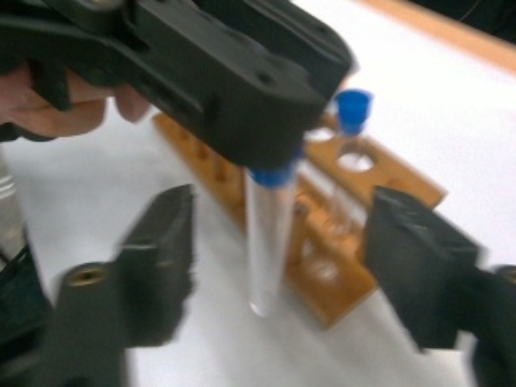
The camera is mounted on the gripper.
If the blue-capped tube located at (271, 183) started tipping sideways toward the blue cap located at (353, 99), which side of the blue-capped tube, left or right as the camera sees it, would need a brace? Right.
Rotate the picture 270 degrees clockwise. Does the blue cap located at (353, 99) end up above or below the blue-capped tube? Above.
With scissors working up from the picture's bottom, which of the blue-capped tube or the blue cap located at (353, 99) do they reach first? The blue-capped tube.
